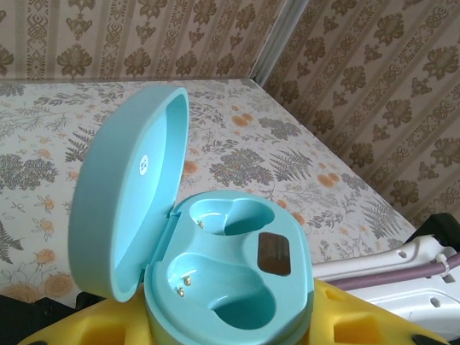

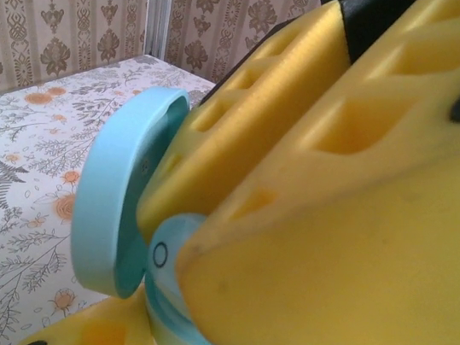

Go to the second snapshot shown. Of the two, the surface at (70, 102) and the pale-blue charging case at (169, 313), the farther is the surface at (70, 102).
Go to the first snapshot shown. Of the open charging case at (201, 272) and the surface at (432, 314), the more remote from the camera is the surface at (432, 314).
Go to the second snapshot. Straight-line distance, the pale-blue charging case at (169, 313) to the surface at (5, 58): 64.0 centimeters.
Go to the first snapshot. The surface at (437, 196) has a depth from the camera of 77.8 centimeters.
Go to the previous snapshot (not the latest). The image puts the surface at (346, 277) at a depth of 20.8 centimeters.
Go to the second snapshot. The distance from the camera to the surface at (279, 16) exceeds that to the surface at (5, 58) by 16.2 centimeters.
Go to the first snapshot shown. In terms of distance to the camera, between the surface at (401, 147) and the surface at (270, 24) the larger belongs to the surface at (270, 24).
